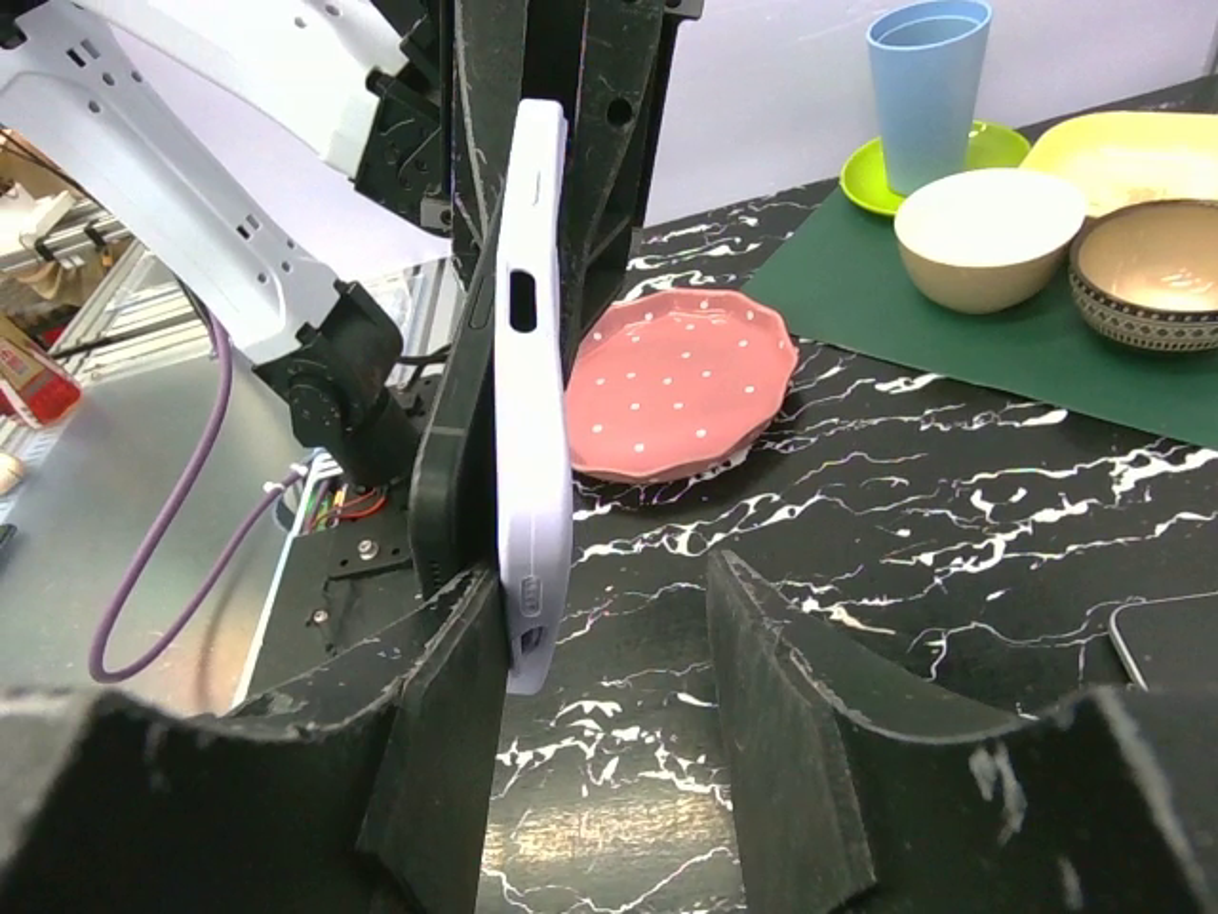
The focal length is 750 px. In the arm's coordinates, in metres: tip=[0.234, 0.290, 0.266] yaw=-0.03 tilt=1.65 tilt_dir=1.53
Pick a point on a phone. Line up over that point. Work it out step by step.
Phone: at (459, 400)
Spot straight below the gripper: (607, 562)
Gap right in the image: about -0.017 m
Gap up in the image: about 0.011 m
Image right, in the arm's axes = (cos(yaw), sin(yaw)) = (cos(-0.03), sin(-0.03)) = (1.000, -0.030)
Image up, in the arm's axes = (-sin(yaw), cos(yaw)) = (0.030, 1.000)
Move = gap right * image right + gap up * image up = -0.017 * (1.000, -0.030) + 0.011 * (0.030, 1.000) = (-0.017, 0.012) m
Target = tip + move = (0.234, 0.290) + (-0.017, 0.012) = (0.217, 0.302) m
Distance to move = sqrt((-0.017)^2 + 0.012^2) = 0.021 m
Lined up to begin with (within 0.02 m)? 0.021 >= 0.02, so no
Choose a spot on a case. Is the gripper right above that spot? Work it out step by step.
Case: at (533, 341)
Spot straight below the gripper: (607, 562)
Gap right in the image: about -0.003 m
Gap up in the image: about 0.018 m
Image right, in the arm's axes = (cos(yaw), sin(yaw)) = (cos(-0.03), sin(-0.03)) = (1.000, -0.030)
Image up, in the arm's axes = (-sin(yaw), cos(yaw)) = (0.030, 1.000)
Move = gap right * image right + gap up * image up = -0.003 * (1.000, -0.030) + 0.018 * (0.030, 1.000) = (-0.002, 0.018) m
Target = tip + move = (0.234, 0.290) + (-0.002, 0.018) = (0.232, 0.308) m
Distance to move = sqrt((-0.002)^2 + 0.018^2) = 0.018 m
Lined up (within 0.02 m)? 0.018 < 0.02, so yes
